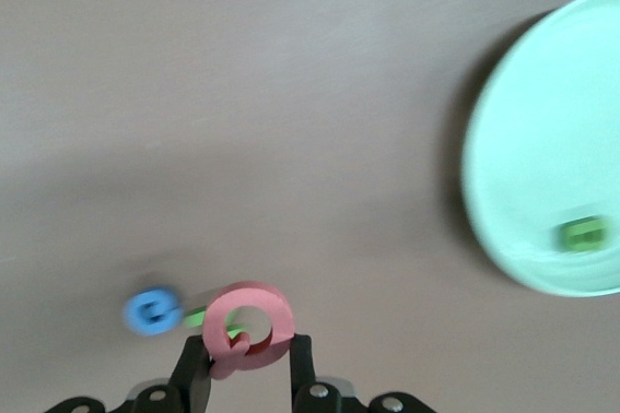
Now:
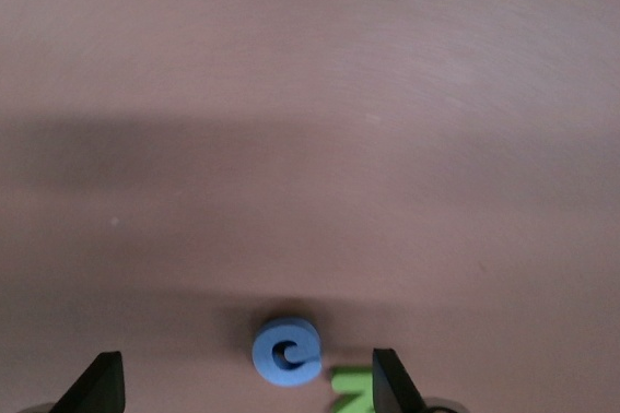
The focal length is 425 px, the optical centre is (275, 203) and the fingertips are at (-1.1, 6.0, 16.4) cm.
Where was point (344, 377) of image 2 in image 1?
[196, 315]
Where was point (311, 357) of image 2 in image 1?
[168, 308]
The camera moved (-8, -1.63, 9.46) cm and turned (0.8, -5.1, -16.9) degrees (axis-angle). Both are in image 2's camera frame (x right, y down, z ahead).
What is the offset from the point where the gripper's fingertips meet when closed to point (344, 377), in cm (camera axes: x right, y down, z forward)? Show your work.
Same point in image 1: (196, 315)
Lens distortion: small
With the camera's turn undone = (196, 315) rotated by (-0.8, 5.1, 16.9) degrees = (204, 297)
Shift in x = 204 - 344 = -140 px
Pixels from centre = 204 - 275 = -71 px
Depth = (focal length * move right - pixels from centre * move ahead) / shift = (425 * (-8) - (-71) * 9.46) / (-140) = (-3400 - (-671.66)) / (-140) = -2728.34 / (-140) = 19.5 cm
Right of the camera = (x - centre x) * depth / focal length = (344 - 275) * 19.5 / 425 = 3.2 cm
Down from the camera = (y - centre y) * depth / focal length = (377 - 203) * 19.5 / 425 = 8.0 cm
Offset = (right, down, depth) - fingertips = (3.2, 8.0, 19.5) - (-1.1, 6.0, 16.4) = (4.3, 2.0, 3.1) cm
Between the fingers? no
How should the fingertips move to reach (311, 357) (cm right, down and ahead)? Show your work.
Same point in image 1: (168, 308)
Lens distortion: small
With the camera's turn undone = (168, 308) rotated by (-0.8, 5.1, 16.9) degrees = (181, 282)
Shift in x = 181 - 311 = -130 px
Pixels from centre = 181 - 275 = -94 px
Depth = (focal length * move right - pixels from centre * move ahead) / shift = (425 * (-8) - (-94) * 9.46) / (-130) = (-3400 - (-889.24)) / (-130) = -2510.76 / (-130) = 19.3 cm
Right of the camera = (x - centre x) * depth / focal length = (311 - 275) * 19.3 / 425 = 1.6 cm
Down from the camera = (y - centre y) * depth / focal length = (357 - 203) * 19.3 / 425 = 7.0 cm
Offset = (right, down, depth) - fingertips = (1.6, 7.0, 19.3) - (-1.1, 6.0, 16.4) = (2.7, 1.0, 2.9) cm
Between the fingers? no
